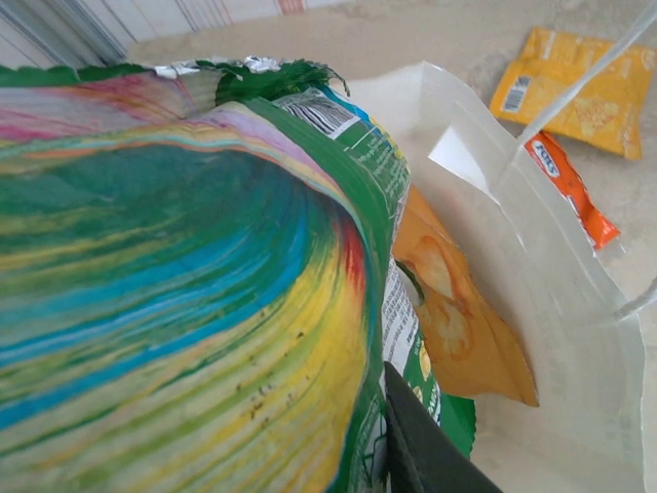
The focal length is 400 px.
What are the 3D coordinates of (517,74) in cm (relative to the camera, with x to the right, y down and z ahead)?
(21.4, -18.7, 43.8)

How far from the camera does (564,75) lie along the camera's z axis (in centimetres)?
42.1

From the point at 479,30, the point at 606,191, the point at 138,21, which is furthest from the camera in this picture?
the point at 138,21

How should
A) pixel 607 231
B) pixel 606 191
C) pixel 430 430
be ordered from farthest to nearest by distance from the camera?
pixel 606 191 → pixel 607 231 → pixel 430 430

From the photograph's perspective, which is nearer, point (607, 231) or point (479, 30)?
point (607, 231)

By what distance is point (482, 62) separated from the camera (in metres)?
0.469

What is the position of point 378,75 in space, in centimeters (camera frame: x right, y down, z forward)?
(6.6, -20.6, 48.7)

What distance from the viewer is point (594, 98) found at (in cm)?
41.0

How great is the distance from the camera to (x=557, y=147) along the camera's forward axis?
41.5 centimetres

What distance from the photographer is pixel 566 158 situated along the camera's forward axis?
16.11 inches

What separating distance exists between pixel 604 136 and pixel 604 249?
11.4 centimetres

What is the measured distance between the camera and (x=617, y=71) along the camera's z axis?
1.360ft

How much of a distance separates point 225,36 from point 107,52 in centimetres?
17.6

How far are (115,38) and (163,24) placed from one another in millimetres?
77

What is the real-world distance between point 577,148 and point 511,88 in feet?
0.311

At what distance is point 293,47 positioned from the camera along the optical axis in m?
0.521

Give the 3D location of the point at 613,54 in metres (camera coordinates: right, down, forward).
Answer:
(0.307, -0.201, 0.421)

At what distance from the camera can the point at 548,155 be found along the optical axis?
40.9 cm

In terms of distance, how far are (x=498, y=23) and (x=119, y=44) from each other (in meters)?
0.511

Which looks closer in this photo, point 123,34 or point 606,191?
point 606,191

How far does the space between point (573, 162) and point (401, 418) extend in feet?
1.462

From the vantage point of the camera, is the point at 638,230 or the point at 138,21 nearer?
the point at 638,230

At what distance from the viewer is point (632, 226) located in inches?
15.53
